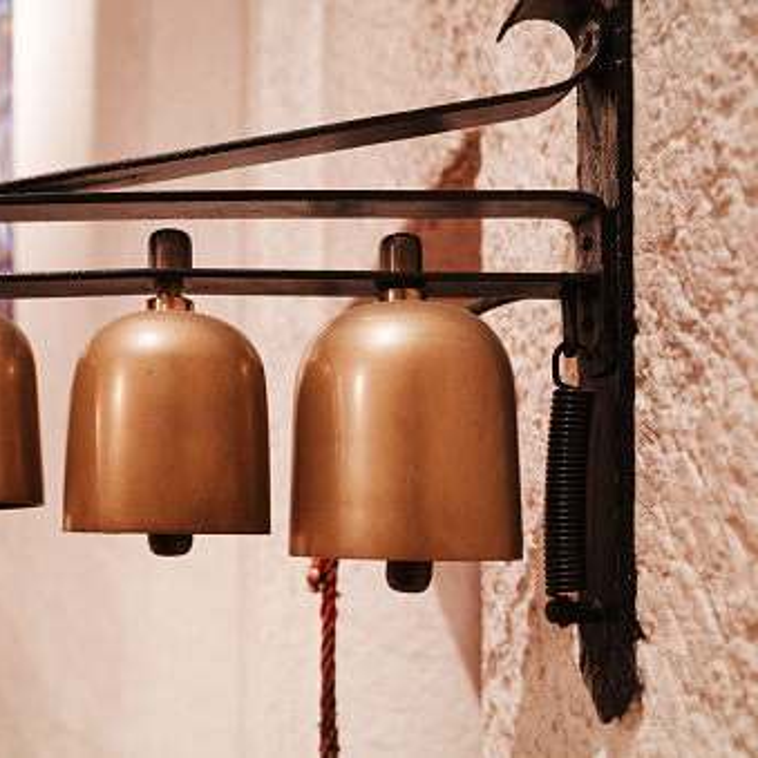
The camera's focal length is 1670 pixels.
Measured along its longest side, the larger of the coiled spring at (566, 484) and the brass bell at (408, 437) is the brass bell.
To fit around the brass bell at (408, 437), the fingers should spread 4.2 inches.
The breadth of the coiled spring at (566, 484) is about 0.9 inches.
